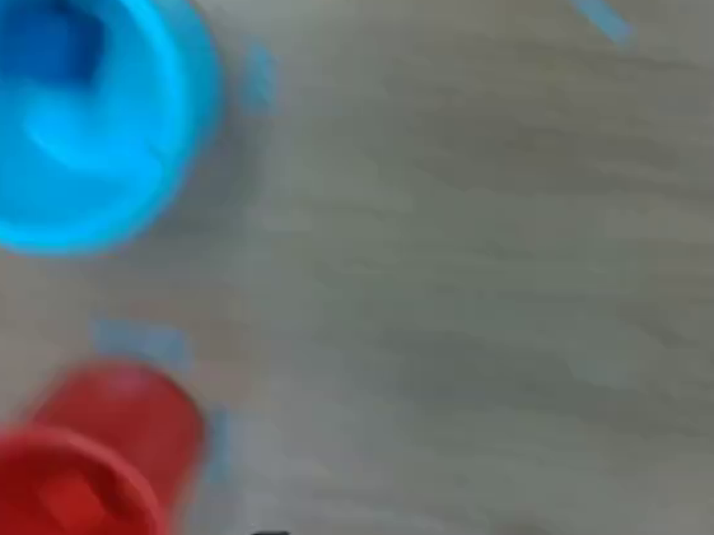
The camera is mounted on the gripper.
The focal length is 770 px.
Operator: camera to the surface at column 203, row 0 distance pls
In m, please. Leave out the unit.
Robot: 0.292
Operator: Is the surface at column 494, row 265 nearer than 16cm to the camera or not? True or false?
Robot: false
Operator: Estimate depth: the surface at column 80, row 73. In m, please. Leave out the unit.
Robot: 0.285
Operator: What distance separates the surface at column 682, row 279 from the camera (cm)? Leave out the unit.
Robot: 31.8
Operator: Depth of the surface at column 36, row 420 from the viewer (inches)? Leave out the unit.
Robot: 11.9
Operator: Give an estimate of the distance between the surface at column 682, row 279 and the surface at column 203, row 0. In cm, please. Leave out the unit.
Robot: 21.7
